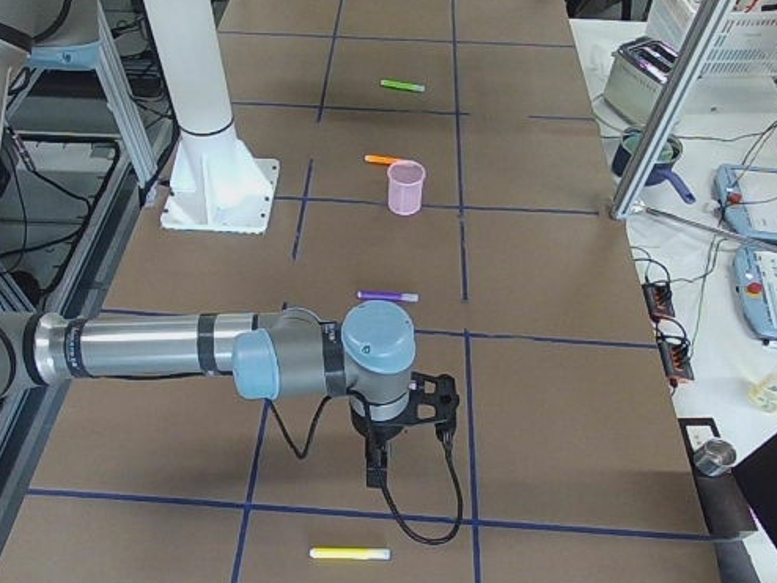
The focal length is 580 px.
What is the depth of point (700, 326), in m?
1.378
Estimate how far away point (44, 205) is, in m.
2.557
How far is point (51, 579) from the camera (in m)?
0.958
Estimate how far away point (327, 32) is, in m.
1.967
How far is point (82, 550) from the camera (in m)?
0.982
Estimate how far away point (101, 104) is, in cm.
125.6
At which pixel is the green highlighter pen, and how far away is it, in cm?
(392, 84), 177.8 cm
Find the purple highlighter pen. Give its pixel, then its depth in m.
(406, 296), 1.294 m
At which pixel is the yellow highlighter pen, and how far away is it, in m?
(362, 553), 0.971 m
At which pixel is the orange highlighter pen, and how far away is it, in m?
(368, 157), 1.572 m
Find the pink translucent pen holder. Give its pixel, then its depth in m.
(405, 184), 1.395 m
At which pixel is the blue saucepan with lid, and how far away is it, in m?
(662, 172), 1.614 m
